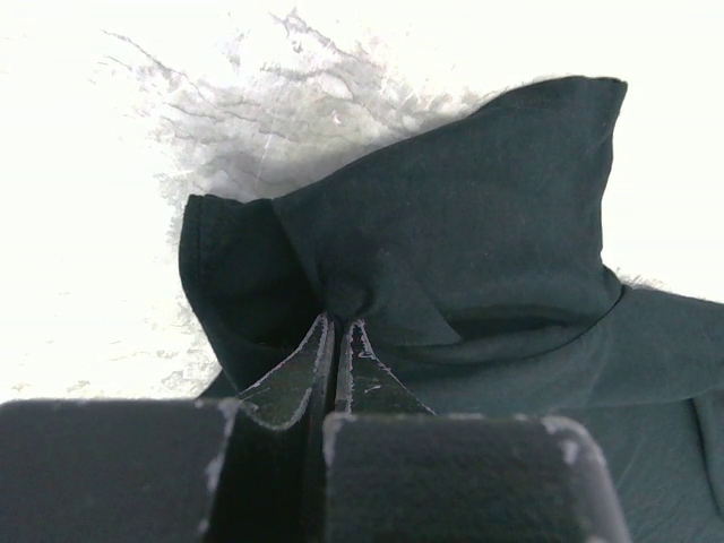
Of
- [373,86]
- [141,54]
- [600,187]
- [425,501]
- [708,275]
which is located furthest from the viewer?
[708,275]

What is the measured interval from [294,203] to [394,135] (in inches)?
2.26

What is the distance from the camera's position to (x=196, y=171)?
188 mm

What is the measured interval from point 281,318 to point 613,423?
303 millimetres

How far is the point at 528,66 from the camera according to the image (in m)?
0.21

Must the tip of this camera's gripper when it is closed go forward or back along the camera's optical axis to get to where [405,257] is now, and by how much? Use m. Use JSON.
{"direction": "forward", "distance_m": 0.068}

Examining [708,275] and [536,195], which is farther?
[708,275]

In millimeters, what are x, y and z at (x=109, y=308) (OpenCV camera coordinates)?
(-115, 16, 201)

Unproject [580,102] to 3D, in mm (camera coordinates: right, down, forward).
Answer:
(113, -88, 225)

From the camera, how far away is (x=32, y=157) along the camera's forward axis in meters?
0.17

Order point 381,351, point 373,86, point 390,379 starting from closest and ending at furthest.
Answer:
point 390,379, point 373,86, point 381,351

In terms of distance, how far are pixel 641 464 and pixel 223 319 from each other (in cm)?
39.0

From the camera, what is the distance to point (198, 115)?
0.18m

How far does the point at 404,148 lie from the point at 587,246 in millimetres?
136

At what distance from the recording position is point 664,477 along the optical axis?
1.295 ft

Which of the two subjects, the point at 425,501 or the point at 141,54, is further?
the point at 141,54

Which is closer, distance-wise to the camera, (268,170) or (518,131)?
(268,170)

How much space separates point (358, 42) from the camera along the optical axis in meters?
0.19

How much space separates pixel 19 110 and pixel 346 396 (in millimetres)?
167

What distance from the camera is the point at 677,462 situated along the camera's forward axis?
39.2 centimetres

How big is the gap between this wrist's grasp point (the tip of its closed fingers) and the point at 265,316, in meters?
0.07

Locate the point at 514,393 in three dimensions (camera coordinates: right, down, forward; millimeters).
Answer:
(90, 70, 258)

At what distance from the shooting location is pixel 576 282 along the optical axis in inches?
10.32

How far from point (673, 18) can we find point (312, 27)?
0.19m

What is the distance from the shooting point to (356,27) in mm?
184

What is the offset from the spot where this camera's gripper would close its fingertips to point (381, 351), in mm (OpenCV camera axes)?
(16, 20, 69)

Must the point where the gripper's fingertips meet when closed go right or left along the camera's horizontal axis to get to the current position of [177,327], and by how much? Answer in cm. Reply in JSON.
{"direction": "left", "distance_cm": 8.3}
